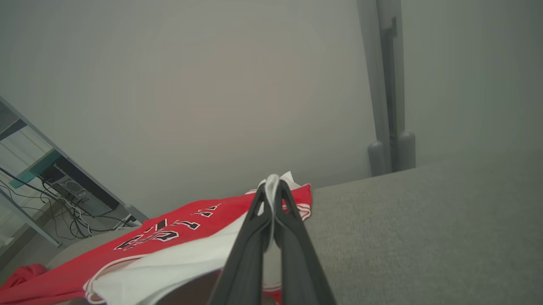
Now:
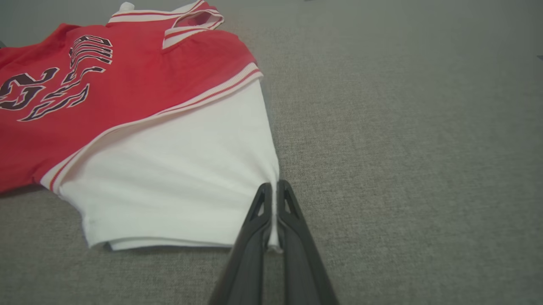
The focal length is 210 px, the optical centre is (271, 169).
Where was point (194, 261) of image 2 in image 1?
out of view
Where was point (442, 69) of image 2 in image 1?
out of view
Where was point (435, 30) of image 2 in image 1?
out of view
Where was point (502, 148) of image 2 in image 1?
out of view
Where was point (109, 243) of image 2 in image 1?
out of view
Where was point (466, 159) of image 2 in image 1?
out of view
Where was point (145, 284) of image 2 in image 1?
out of view
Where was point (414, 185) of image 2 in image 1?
out of view
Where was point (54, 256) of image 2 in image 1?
out of view
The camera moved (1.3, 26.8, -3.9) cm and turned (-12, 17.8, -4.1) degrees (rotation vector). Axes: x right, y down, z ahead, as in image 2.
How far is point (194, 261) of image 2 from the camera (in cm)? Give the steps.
Match in image 1: out of view, so can't triangulate
Depth by eye ≈ 10.7 cm
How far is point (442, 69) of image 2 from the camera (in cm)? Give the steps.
Match in image 1: out of view, so can't triangulate
Depth by eye ≈ 17.5 cm
